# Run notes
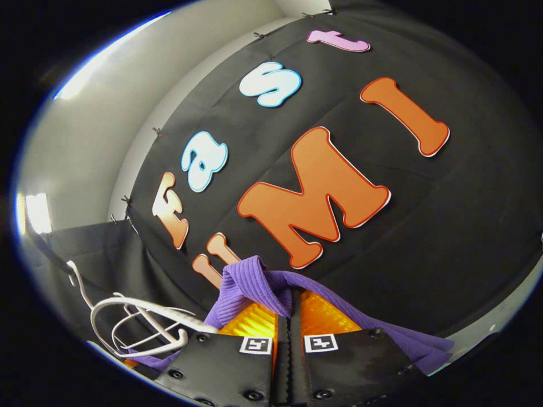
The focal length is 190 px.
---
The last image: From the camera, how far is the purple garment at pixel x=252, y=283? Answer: 0.111 meters
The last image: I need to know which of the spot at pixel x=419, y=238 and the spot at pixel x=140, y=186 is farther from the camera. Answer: the spot at pixel x=140, y=186
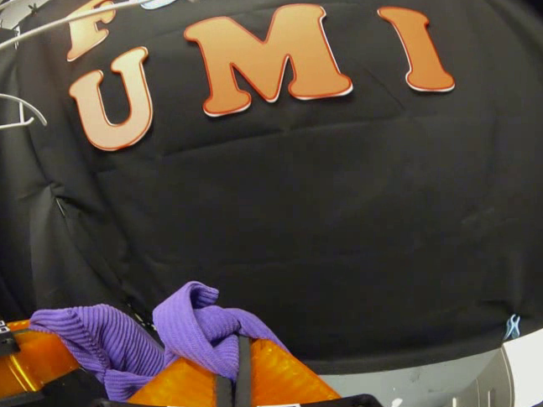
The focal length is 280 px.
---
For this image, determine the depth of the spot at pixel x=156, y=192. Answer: 0.722 meters
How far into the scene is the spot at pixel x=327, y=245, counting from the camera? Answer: 0.746 meters
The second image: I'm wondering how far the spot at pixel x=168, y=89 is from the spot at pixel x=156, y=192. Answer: 0.337 meters
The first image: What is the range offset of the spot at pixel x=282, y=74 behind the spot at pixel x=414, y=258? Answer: 0.108 meters
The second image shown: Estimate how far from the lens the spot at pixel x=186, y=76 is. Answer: 0.598 meters
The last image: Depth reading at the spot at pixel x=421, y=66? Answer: 0.564 meters
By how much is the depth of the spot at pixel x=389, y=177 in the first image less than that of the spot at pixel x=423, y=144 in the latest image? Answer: 0.209 meters
